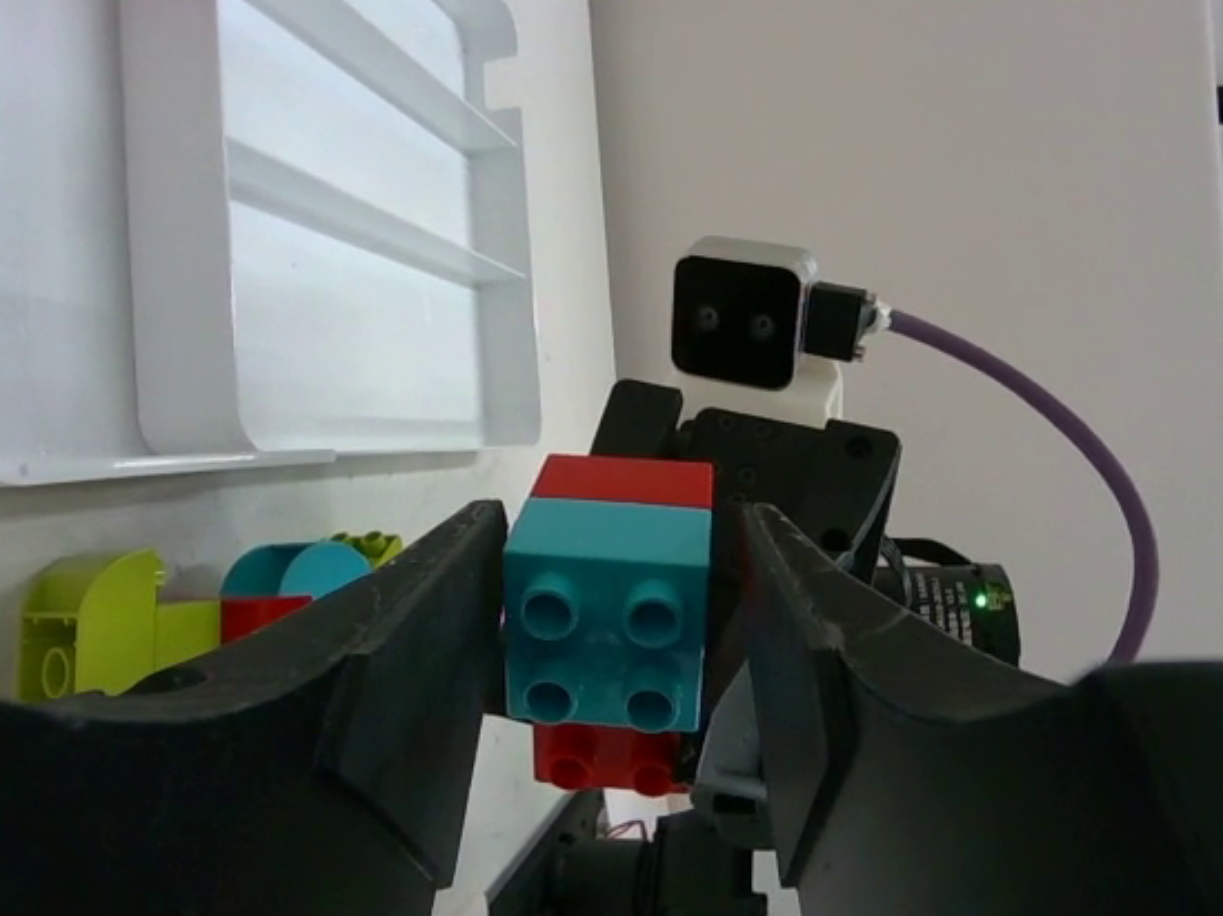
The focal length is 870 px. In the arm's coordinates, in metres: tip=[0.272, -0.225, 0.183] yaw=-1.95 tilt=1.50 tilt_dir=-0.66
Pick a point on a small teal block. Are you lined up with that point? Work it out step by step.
Small teal block: pixel (605, 579)
Spot straight below the gripper: (633, 520)
Gap right in the image ≈ -0.012 m
Gap up in the image ≈ -0.012 m
Image right, in the arm's axes = (cos(yaw), sin(yaw)) = (cos(-1.95), sin(-1.95)) = (-0.370, -0.929)
Image up, in the arm's axes = (-sin(yaw), cos(yaw)) = (0.929, -0.370)
Move = gap right × image right + gap up × image up = -0.012 × (-0.370, -0.929) + (-0.012) × (0.929, -0.370) = (-0.007, 0.016) m
Goal = tip + move = (0.272, -0.225) + (-0.007, 0.016) = (0.265, -0.209) m
Distance to move = √((-0.007)² + 0.016²) = 0.017 m
Lined up (within 0.02 m)? 0.017 < 0.02, so yes
